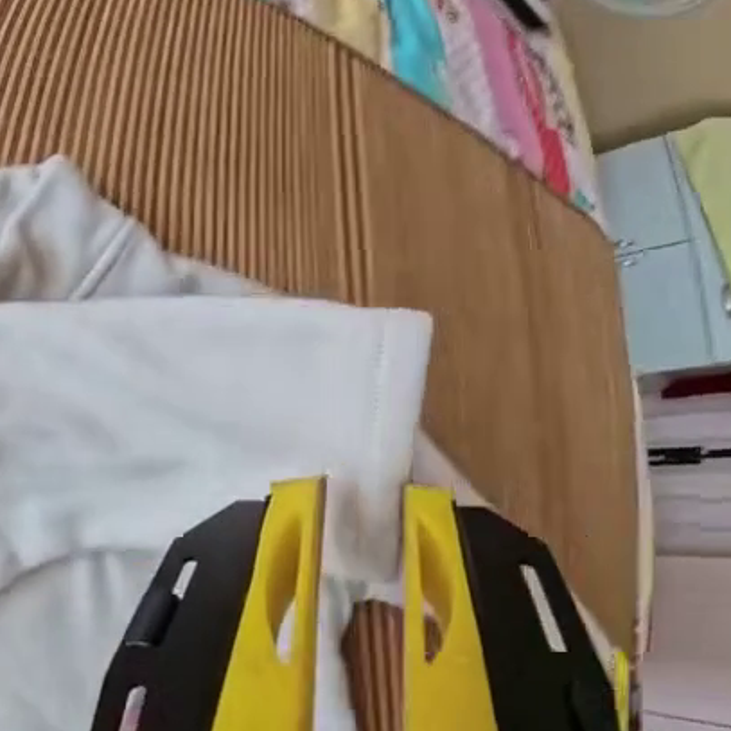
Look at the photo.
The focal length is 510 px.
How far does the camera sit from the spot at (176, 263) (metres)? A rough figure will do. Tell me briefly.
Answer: The spot at (176, 263) is at a depth of 0.26 metres.
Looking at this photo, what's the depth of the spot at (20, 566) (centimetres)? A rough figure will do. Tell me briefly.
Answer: Measured from the camera, the spot at (20, 566) is 17 centimetres away.
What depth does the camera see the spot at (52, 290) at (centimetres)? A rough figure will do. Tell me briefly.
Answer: In this image, the depth of the spot at (52, 290) is roughly 21 centimetres.
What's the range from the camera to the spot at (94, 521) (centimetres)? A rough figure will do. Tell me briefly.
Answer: The range from the camera to the spot at (94, 521) is 19 centimetres.
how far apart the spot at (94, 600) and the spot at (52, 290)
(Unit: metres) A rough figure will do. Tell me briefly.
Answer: The spot at (52, 290) lies at a distance from the spot at (94, 600) of about 0.14 metres.
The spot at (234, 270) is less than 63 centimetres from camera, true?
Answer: Yes.
